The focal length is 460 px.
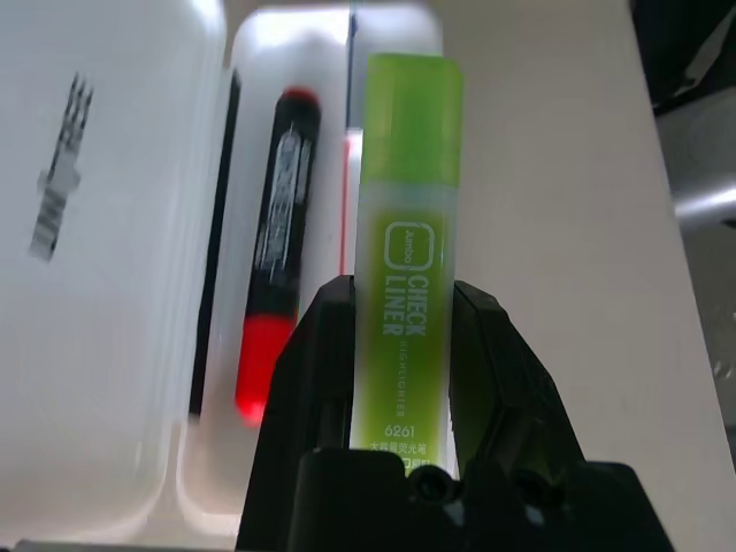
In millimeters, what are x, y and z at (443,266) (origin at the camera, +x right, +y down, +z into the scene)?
(18, -3, 104)

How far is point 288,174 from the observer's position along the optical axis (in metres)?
0.165

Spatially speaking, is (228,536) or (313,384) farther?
(228,536)

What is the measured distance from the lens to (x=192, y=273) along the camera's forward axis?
0.515 feet

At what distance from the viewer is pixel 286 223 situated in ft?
0.521

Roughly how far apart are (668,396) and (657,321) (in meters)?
0.025

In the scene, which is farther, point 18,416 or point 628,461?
point 628,461

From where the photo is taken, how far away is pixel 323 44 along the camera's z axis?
193 mm

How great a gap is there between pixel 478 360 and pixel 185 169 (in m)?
0.127

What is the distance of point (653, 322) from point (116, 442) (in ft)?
0.564

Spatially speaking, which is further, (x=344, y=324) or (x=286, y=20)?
(x=286, y=20)

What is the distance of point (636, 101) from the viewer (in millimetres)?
180

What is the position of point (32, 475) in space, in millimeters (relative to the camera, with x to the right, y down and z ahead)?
(-79, 47, 107)

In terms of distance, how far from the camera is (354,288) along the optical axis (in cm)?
10.6

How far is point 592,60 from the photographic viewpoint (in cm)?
18.8

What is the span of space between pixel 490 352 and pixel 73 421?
10.7cm

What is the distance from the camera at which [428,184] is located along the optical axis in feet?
0.338

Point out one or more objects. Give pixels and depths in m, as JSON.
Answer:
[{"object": "lime-green highlighter", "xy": [405, 277], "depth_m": 0.103}]
